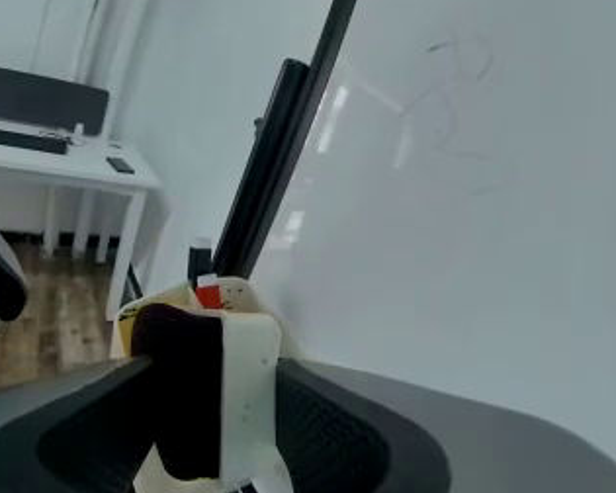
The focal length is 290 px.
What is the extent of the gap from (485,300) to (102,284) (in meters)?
1.724

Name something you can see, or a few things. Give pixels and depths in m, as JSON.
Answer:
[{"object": "eraser", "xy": [229, 384], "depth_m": 0.086}]

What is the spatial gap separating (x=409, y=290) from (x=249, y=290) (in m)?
0.125

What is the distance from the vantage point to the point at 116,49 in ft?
3.491

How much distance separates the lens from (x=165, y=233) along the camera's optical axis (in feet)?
3.952

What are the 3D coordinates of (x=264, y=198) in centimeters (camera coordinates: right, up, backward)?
(-3.2, 3.6, -22.1)

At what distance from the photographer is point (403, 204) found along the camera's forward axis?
15.6 centimetres

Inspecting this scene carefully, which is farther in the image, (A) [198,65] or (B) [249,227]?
(A) [198,65]

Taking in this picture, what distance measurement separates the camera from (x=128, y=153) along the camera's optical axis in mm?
1143

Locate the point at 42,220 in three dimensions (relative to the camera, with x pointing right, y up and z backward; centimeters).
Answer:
(-148.8, 11.9, -123.6)

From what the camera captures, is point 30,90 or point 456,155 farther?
point 30,90

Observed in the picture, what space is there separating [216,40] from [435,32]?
1.160 metres

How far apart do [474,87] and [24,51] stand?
1.732m

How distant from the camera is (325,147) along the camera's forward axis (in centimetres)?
19.0

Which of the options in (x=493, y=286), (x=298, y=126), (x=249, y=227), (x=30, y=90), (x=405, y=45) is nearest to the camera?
(x=493, y=286)

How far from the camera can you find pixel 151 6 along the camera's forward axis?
3.543 feet

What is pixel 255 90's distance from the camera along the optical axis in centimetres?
81.7

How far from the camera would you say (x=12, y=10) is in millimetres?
649
